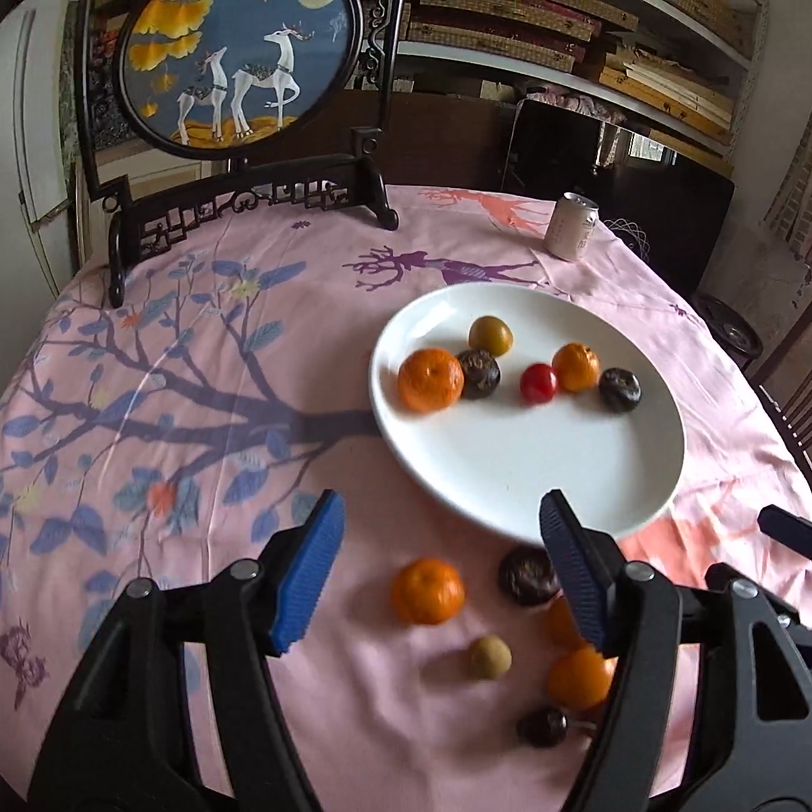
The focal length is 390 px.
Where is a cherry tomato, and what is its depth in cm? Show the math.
Location: (539, 385)
Endpoints: (538, 363), (538, 403)
Apparent size = 403 − 363 = 40 px
Physical size ≈ 3.0 cm
Depth = focal length × physical size / apparent size = 390 × 3.0 / 40 = 29.2 cm
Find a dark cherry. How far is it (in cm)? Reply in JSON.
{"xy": [528, 579], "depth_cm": 19.6}
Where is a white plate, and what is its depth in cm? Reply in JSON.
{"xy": [494, 455], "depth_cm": 26.3}
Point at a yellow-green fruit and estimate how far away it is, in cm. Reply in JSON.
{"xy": [490, 658], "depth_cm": 16.1}
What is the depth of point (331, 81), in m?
0.351
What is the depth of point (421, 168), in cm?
103.3
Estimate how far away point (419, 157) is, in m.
1.009
